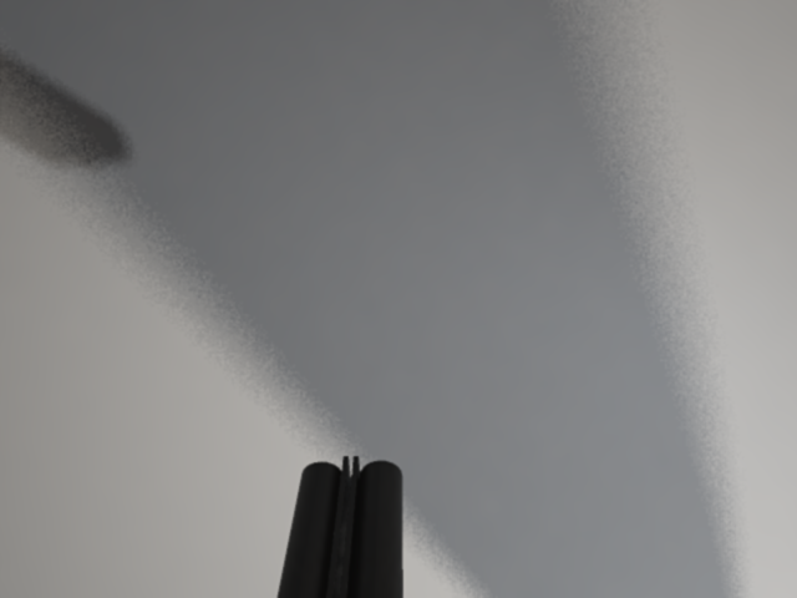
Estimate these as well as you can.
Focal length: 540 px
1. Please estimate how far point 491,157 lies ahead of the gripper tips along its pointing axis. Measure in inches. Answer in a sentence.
Along the gripper's pointing direction, point 491,157 lies ahead of the fingertips by 3 inches.
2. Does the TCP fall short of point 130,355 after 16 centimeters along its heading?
No.
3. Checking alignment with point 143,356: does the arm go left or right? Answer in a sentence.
Compared with the jaws, point 143,356 is off to the left.
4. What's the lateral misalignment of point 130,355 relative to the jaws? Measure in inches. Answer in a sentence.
To line the gripper up with point 130,355, it needs to move 3 inches to the left.
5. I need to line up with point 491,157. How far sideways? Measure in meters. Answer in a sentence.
Laterally, point 491,157 lies away from the gripper tips by 0.04 meters to the right.
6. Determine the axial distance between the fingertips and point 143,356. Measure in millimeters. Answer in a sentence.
Looking down the gripper's axis, the fingertips are behind point 143,356 by 66 millimeters.
